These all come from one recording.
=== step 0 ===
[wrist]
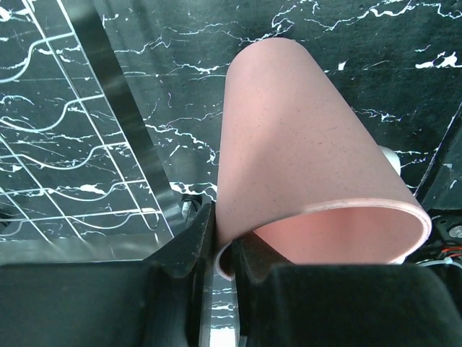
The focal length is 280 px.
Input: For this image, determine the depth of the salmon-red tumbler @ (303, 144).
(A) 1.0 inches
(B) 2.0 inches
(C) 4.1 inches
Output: C
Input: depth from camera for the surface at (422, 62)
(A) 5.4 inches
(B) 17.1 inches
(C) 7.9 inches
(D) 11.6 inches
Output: C
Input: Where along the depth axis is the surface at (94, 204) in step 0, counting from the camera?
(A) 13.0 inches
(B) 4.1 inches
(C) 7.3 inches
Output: A
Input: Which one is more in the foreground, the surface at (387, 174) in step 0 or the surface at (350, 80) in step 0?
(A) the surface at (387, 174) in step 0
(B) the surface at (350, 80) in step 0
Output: A
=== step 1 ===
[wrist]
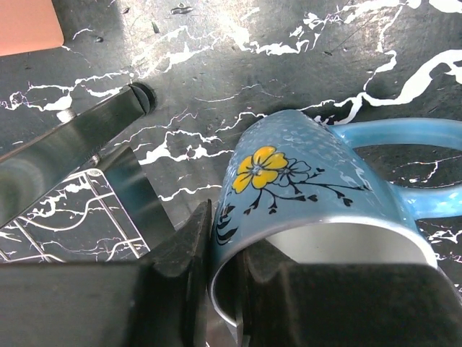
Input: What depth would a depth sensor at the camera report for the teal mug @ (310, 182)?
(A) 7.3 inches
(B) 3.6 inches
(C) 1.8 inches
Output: B
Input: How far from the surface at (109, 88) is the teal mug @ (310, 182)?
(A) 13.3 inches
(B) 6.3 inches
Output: B
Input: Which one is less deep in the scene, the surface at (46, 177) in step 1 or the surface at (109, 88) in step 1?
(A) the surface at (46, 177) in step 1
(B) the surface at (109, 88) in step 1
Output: A
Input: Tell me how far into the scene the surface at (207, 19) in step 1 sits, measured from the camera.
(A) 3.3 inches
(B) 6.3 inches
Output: B
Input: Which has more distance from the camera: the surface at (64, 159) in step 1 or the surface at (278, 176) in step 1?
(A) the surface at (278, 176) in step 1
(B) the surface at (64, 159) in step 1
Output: B
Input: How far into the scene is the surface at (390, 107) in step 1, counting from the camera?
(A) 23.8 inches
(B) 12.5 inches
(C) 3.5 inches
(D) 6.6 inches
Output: D
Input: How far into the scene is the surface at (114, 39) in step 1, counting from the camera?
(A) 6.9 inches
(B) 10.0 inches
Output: A
